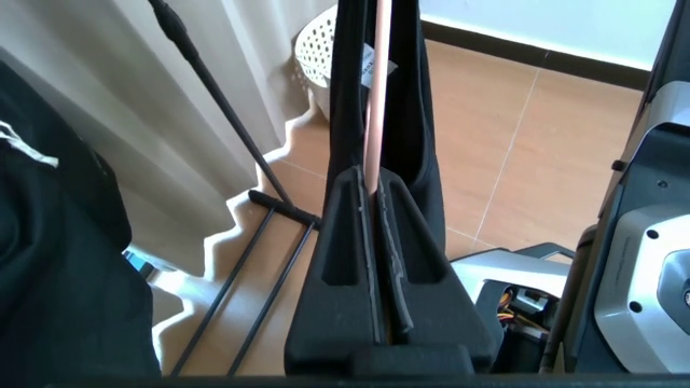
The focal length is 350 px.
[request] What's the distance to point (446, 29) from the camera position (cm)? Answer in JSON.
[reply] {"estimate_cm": 149.3}
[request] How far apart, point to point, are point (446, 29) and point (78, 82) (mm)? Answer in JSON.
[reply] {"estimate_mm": 1352}
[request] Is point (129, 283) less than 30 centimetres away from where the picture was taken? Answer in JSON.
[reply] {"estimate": false}
